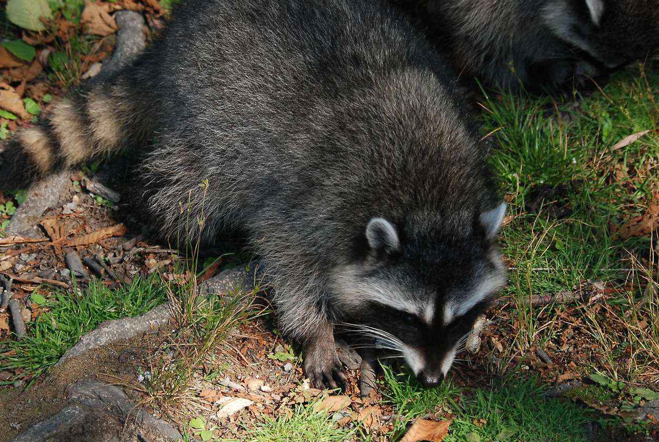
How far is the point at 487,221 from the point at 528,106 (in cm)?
153

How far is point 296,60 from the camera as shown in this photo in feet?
9.78

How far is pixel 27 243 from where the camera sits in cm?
334

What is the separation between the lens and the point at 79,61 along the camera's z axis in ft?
12.8

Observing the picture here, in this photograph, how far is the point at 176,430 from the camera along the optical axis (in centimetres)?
253

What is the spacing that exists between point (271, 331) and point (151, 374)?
64 cm

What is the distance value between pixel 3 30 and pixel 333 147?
2547 millimetres

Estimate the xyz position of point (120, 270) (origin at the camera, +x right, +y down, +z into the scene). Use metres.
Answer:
(-1.07, 0.25, 3.28)

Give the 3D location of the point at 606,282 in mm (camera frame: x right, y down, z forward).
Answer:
(1278, 283, 3050)

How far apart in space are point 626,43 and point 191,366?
2.89 metres

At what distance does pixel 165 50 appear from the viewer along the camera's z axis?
3249mm

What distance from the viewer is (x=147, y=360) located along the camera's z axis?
2.71 meters

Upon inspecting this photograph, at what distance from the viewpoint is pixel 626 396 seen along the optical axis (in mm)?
2667

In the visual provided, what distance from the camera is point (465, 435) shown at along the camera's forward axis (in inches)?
100

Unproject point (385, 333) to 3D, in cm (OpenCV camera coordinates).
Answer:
(23, 46, 271)

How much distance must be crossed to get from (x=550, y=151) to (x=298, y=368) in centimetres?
167

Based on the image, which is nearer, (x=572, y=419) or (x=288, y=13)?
(x=572, y=419)

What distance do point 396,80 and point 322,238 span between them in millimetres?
805

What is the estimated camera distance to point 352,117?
2860mm
